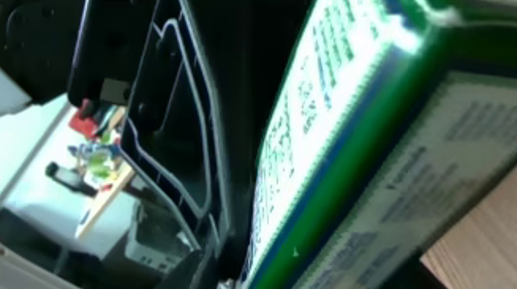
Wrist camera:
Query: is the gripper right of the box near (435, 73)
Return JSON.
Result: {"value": false}
